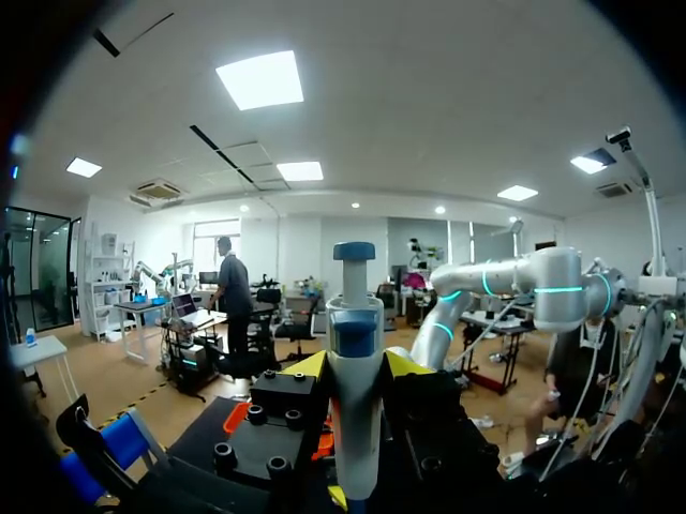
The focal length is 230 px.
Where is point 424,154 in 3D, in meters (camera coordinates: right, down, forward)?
(0.878, -1.415, 2.487)

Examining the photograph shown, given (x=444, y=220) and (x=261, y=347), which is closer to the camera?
(x=261, y=347)

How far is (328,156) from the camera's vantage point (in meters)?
2.62

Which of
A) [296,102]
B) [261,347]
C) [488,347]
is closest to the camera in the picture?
[296,102]

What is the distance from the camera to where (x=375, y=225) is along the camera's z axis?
5383 millimetres

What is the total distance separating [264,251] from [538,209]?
659.1 cm

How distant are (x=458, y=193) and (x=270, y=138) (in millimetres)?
3296

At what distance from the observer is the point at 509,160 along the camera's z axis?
7.198 ft

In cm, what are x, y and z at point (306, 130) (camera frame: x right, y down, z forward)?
(-49.5, -141.7, 198.6)

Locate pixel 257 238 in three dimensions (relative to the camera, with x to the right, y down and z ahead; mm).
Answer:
(-2324, -725, 5114)

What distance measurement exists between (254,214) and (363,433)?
214.41 inches

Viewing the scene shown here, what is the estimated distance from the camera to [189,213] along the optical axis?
13.358ft

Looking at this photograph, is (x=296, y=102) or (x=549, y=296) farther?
(x=296, y=102)

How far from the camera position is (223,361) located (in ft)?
4.91

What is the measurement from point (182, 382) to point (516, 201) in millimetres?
6338

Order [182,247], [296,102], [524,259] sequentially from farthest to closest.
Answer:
1. [182,247]
2. [296,102]
3. [524,259]

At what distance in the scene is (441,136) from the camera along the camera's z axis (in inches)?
79.63

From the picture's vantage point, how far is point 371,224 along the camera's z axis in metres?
5.37

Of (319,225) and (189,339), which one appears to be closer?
(189,339)

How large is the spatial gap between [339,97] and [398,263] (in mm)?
4295

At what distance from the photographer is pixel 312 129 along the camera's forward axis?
1975mm

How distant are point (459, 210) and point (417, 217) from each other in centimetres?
115.1

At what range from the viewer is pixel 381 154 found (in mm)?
2566
